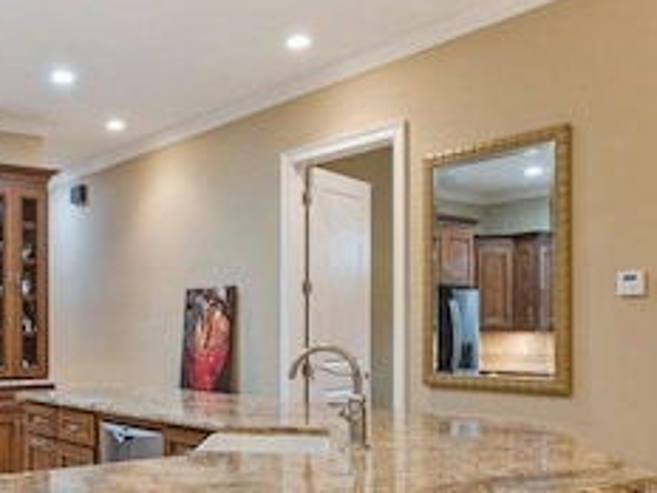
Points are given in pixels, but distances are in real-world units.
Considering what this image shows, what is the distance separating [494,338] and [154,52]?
2522mm

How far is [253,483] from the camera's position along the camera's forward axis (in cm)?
175

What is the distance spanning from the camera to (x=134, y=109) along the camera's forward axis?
19.1 feet

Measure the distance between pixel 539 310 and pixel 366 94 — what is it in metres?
1.70

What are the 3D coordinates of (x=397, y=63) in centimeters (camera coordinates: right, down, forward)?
(34, -102, 481)

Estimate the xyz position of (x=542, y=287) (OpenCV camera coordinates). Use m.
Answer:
(0.99, 0.22, 4.11)

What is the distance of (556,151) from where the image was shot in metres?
4.04

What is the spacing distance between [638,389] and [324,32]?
2432mm

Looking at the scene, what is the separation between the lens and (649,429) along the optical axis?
3.67 m

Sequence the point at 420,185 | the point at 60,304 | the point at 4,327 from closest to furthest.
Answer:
the point at 420,185 < the point at 4,327 < the point at 60,304

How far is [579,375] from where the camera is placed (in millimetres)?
3908

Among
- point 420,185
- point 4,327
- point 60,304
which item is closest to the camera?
point 420,185

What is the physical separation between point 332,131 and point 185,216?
1.63 meters

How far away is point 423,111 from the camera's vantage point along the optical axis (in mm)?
4634

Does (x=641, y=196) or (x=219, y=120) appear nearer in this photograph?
(x=641, y=196)

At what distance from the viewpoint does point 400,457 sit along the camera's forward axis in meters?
2.19

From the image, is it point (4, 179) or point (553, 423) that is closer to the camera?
point (553, 423)

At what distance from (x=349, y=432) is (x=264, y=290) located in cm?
297

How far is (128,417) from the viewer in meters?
3.38

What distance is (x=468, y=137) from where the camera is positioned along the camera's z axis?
14.5 feet

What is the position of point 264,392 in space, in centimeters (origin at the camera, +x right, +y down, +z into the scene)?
(-47, 102, 541)

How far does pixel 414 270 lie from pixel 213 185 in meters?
2.06

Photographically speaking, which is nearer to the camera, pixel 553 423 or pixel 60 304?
pixel 553 423
